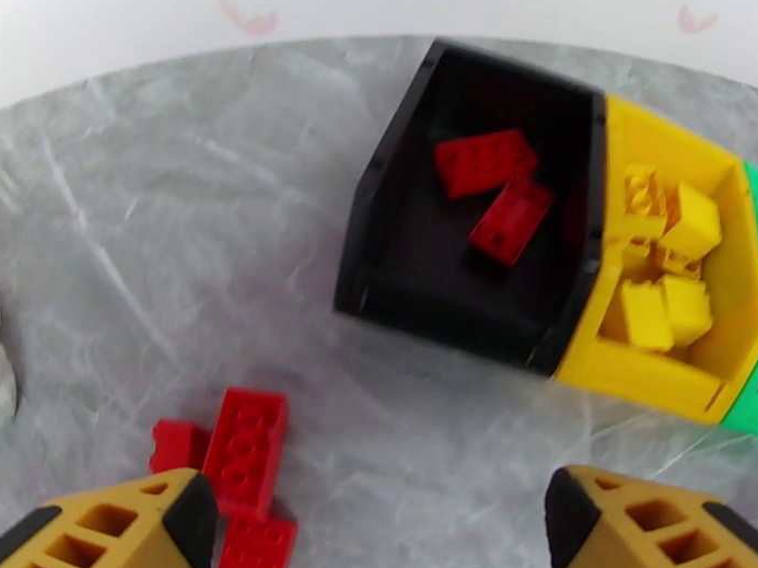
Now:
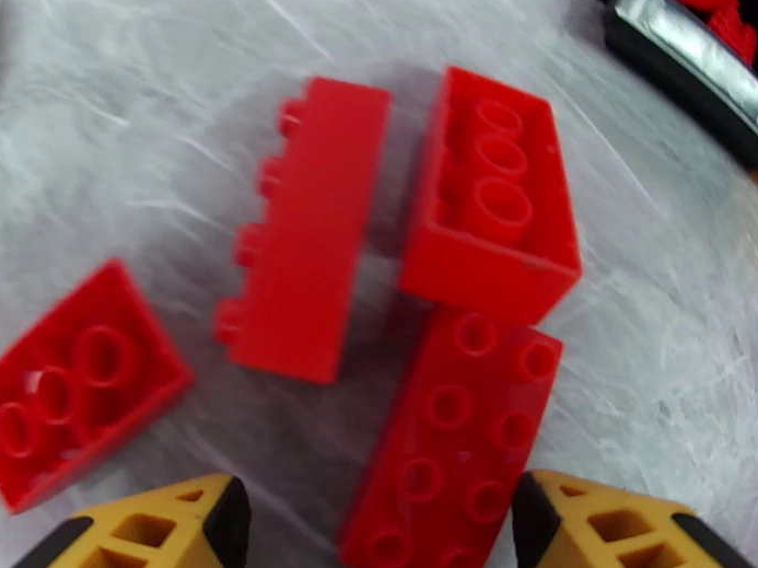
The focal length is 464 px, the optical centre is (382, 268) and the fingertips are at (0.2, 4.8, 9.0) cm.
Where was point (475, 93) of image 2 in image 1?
[238, 405]
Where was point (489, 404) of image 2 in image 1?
[251, 553]
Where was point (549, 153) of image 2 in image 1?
[268, 438]
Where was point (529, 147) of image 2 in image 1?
[264, 432]
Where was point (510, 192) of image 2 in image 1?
[240, 467]
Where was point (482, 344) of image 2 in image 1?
[246, 528]
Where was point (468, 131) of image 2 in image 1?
[231, 432]
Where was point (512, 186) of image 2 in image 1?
[243, 465]
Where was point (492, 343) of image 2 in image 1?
[249, 528]
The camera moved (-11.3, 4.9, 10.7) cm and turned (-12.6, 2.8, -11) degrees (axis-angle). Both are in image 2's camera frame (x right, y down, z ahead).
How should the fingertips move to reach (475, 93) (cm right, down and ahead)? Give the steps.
Same point in image 1: (238, 405)
Lens distortion: too large to triangulate
Estimated depth ≈ 11.2 cm
Right of the camera ≈ 2.4 cm
Down from the camera ≈ -4.5 cm
Offset = (right, down, depth) - fingertips = (2.4, -4.5, 11.2) - (0.2, 4.8, 9.0) = (2.2, -9.3, 2.2) cm
Would the fingertips close on that exact spot? no
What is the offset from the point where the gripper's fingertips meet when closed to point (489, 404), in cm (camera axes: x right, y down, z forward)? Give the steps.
Same point in image 1: (251, 553)
Lens distortion: too large to triangulate
Estimated depth ≈ 9.2 cm
Right of the camera ≈ 2.3 cm
Down from the camera ≈ 2.8 cm
Offset = (right, down, depth) - fingertips = (2.3, 2.8, 9.2) - (0.2, 4.8, 9.0) = (2.1, -2.0, 0.2) cm
Would the fingertips close on that exact spot? maybe
